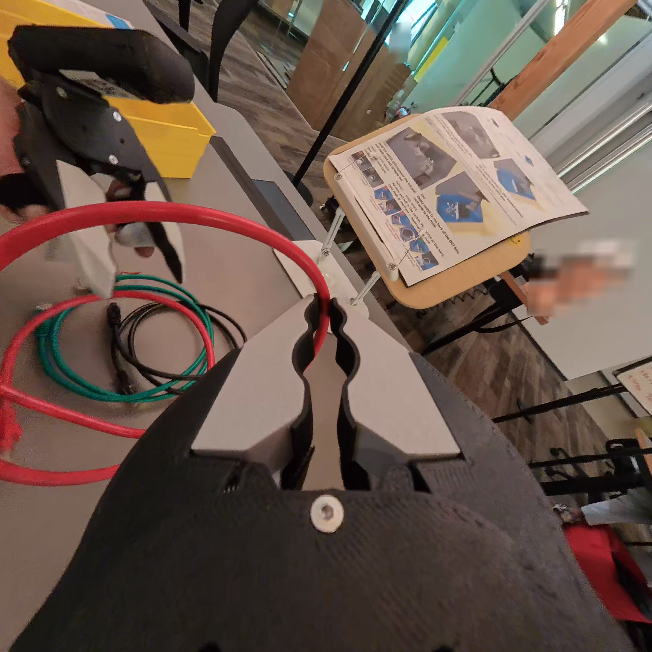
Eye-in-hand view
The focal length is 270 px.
[request] I need to know: is pixel (620, 529) nearer the camera than pixel (560, 174) is?
[reply] Yes
[request] I need to know: is pixel (339, 31) nearer the camera than pixel (643, 194) is?
[reply] Yes
[request] I need to know: is pixel (583, 347) nearer the camera than pixel (641, 18) is?
[reply] No
